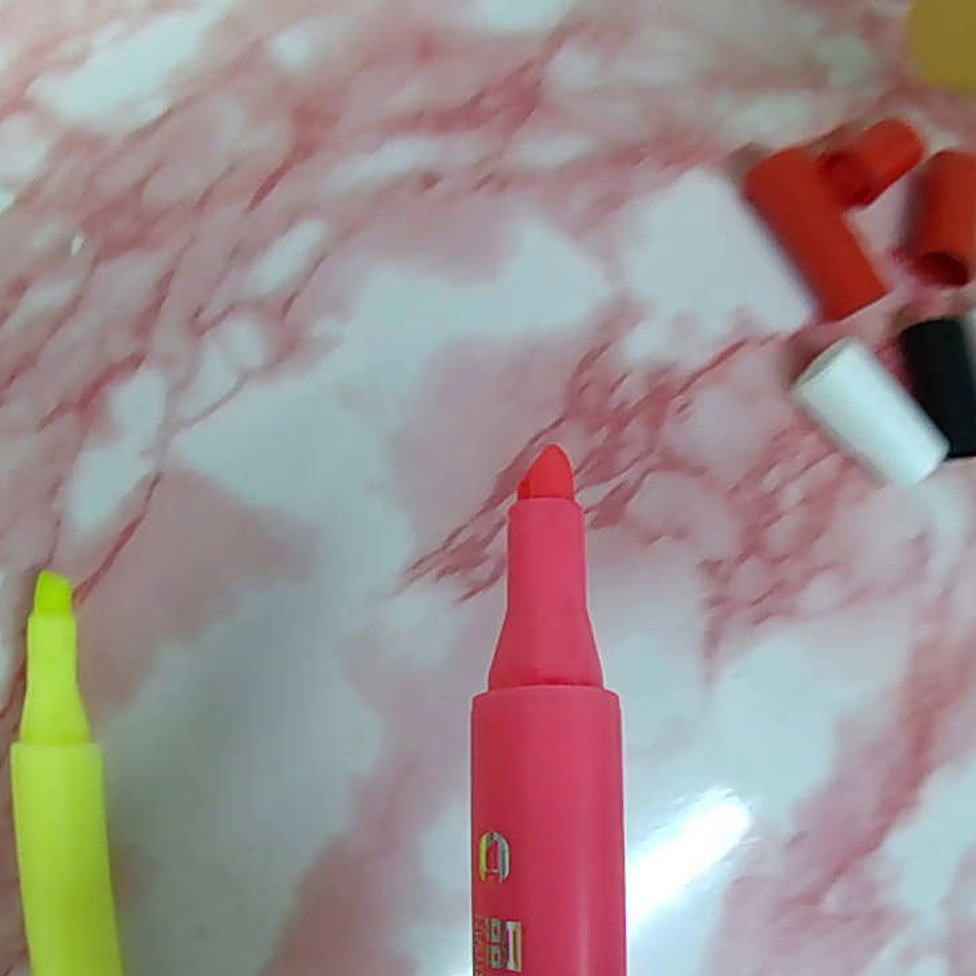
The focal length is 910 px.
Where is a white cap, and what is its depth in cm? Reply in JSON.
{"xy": [846, 392], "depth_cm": 16.9}
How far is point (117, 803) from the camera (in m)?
0.129
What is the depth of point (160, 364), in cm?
13.8
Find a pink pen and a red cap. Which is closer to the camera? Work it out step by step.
Pink pen: pixel (543, 723), depth ~ 7.9 cm
Red cap: pixel (952, 183), depth ~ 18.8 cm
Comparison: 7.9 < 18.8
Closer: pink pen
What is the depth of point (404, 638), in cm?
14.7
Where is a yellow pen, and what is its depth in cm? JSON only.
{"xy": [64, 888], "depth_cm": 11.4}
